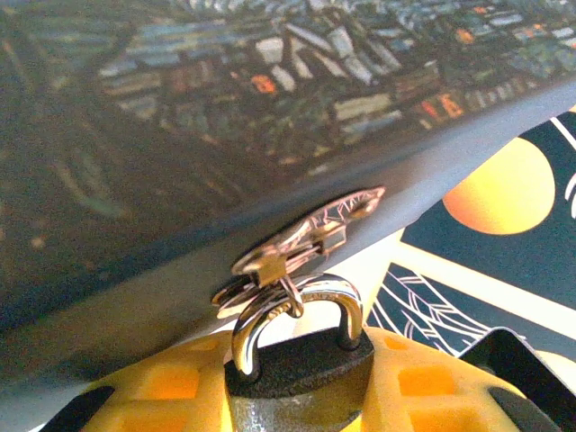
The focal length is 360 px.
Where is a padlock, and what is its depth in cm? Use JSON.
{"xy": [304, 382], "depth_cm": 6.9}
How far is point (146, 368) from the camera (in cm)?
6.9
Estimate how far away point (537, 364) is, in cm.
13.5
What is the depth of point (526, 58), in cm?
7.6
